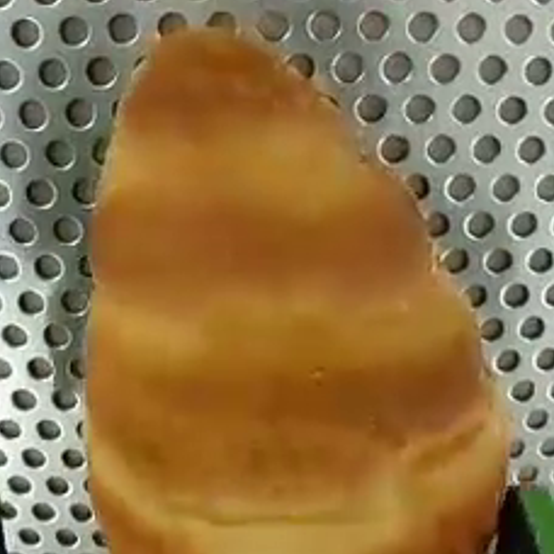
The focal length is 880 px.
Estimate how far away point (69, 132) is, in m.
0.15
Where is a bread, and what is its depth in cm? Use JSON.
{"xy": [300, 419], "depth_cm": 11.6}
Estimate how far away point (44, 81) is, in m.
0.14
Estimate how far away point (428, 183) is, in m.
0.15
